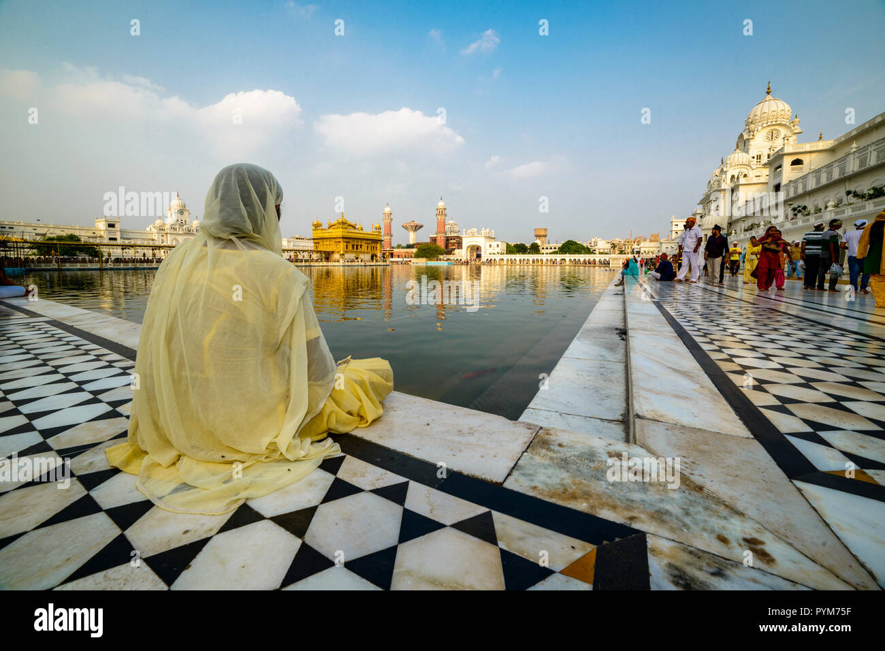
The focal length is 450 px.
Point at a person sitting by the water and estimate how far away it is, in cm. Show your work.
Pixel: (236, 363)
Opposite edges: (223, 512), (252, 167)
Apparent size = √((252 - 223)² + (512 - 167)²) = 346 px
True size ≈ 84.4 cm
Depth = focal length · true size / apparent size = 450 · 84.4 / 346 = 109.8 cm
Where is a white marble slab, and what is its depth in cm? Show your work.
Pixel: (655, 504)
Opposite edges: (525, 453), (847, 583)
Apparent size = √((847 - 525)² + (583 - 453)²) = 347 px
True size ≈ 77.9 cm
Depth = focal length · true size / apparent size = 450 · 77.9 / 347 = 101.0 cm
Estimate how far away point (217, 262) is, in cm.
107.8
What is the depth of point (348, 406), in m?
1.17
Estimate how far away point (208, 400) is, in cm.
107.2
